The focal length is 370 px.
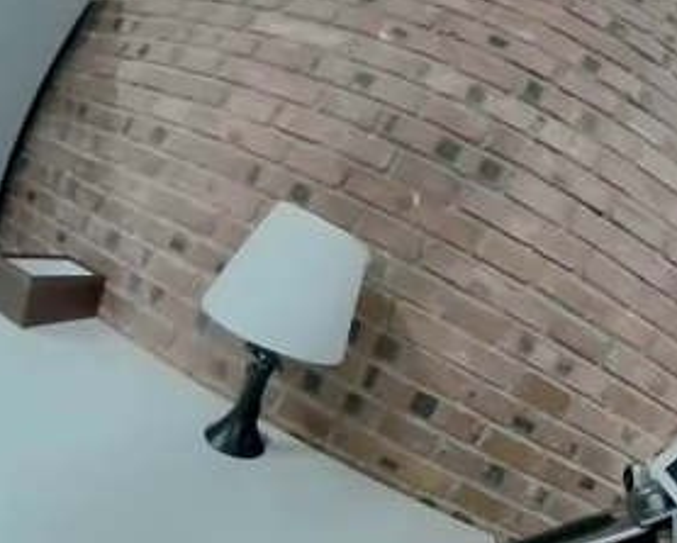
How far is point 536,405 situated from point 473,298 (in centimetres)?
21.9

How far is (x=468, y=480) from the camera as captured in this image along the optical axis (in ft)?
1.794

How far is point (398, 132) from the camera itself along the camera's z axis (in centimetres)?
65.2

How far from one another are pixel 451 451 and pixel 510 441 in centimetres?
10.7

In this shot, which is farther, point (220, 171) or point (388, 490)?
point (220, 171)

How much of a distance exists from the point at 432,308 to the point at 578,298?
253 mm

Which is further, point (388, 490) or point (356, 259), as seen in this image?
point (388, 490)

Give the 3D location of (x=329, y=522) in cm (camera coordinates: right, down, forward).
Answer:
(-2.6, 33.9, 43.3)

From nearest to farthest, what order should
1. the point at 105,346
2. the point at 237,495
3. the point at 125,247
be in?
the point at 237,495 → the point at 105,346 → the point at 125,247

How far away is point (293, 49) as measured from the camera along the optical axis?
0.728m

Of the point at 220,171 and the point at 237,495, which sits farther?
the point at 220,171

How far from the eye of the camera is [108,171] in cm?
82.1

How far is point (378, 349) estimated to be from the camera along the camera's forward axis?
24.33 inches

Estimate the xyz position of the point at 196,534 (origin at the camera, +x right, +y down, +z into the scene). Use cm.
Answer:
(-17.1, 27.0, 33.3)

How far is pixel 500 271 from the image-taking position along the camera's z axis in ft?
1.896

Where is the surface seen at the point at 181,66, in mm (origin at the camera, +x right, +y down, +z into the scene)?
(-347, -451, 797)

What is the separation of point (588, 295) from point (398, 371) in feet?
1.168

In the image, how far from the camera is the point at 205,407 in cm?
62.0

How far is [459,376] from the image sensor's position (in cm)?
57.5

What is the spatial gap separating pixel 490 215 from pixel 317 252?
30.6 centimetres

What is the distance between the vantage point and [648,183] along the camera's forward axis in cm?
52.3

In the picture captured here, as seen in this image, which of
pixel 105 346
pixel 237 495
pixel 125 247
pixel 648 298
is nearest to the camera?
pixel 237 495

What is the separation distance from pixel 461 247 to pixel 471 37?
406 mm
